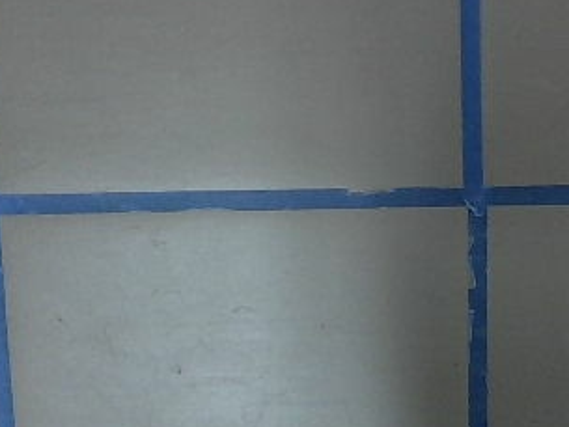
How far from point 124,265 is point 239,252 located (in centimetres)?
5.8

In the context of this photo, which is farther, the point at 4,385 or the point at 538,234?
the point at 4,385

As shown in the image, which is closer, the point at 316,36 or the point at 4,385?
the point at 316,36

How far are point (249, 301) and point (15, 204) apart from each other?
12.3 cm

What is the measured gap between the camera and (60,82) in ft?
1.44

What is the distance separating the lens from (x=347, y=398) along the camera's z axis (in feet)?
1.45

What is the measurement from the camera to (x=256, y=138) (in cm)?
43.2

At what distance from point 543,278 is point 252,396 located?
161 millimetres

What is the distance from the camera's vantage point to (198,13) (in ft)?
1.41

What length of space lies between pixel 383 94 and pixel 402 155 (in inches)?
1.24

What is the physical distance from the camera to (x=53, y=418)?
1.502 feet

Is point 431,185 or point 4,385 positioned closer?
point 431,185

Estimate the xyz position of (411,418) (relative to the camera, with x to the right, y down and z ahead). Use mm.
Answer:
(65, 107, 441)

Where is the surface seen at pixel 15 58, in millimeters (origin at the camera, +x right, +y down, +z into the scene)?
(-128, -74, 439)

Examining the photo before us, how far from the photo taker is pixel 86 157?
44.1cm

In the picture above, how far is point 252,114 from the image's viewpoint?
431 millimetres

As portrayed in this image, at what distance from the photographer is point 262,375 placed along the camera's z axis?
0.45 m

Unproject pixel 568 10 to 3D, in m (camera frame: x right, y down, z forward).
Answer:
(0.137, -0.099, 0.412)

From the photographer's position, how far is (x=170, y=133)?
17.16 inches

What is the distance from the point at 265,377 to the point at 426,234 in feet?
0.36

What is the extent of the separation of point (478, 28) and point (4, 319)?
0.908 feet
